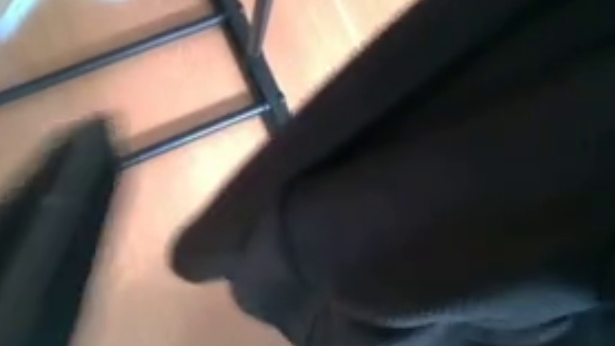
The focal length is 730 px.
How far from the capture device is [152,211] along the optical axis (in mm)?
1089

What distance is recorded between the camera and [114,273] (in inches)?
41.96

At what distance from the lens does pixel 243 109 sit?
113.1 centimetres

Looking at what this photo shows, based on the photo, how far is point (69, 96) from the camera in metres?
1.106

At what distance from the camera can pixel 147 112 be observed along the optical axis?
112.0 cm

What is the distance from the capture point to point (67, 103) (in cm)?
110.4

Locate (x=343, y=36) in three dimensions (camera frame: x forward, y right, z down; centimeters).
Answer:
(119.4, 5.8, -22.6)

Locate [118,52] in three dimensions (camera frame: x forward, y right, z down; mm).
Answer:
(1125, -291, -188)

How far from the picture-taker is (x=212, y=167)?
3.662 ft

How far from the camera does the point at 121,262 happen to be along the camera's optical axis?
106.8cm

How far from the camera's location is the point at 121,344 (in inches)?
41.17
